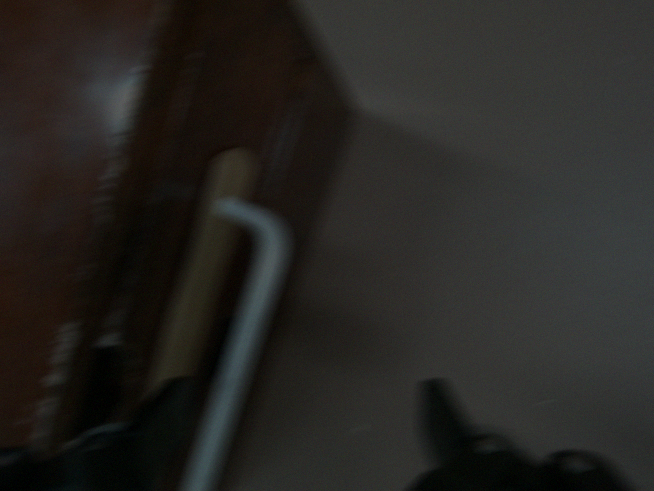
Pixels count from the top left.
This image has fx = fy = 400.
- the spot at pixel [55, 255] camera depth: 12.0 cm
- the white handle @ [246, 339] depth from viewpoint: 16.6 cm
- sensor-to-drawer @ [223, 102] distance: 15.2 cm
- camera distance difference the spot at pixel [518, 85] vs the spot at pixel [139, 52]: 16.4 cm
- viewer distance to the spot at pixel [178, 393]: 13.9 cm
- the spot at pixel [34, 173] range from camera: 12.1 cm
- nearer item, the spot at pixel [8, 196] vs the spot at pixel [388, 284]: The spot at pixel [8, 196]
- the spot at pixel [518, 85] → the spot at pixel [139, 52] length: 25.6 cm
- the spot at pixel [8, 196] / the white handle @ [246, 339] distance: 9.5 cm
